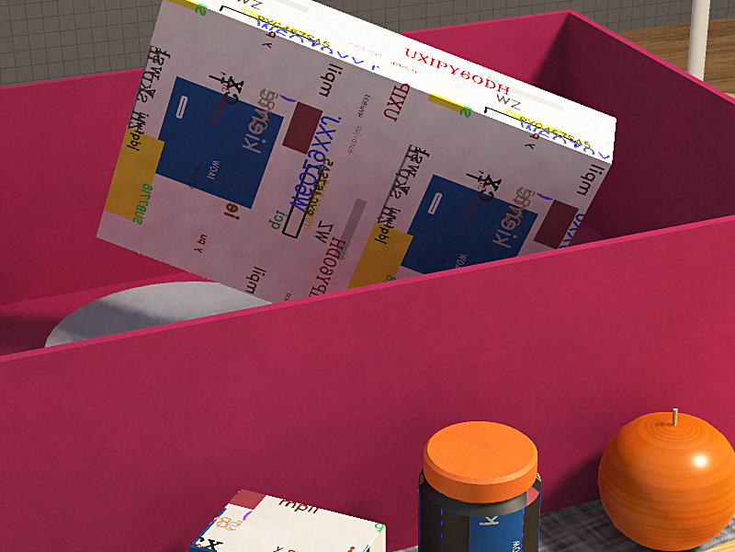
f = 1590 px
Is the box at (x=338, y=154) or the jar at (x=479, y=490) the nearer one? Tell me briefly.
The jar is in front.
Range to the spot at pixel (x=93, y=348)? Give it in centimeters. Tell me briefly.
It's 78.4 cm away.
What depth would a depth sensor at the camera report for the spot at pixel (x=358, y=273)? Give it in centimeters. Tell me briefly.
Roughly 103.5 cm from the viewpoint.
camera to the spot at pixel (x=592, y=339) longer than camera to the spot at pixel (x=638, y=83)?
no
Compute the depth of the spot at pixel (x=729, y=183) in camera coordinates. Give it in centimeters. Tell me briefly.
Close to 110.1 cm.
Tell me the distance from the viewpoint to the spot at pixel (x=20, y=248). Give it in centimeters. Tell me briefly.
It's 117.5 cm away.
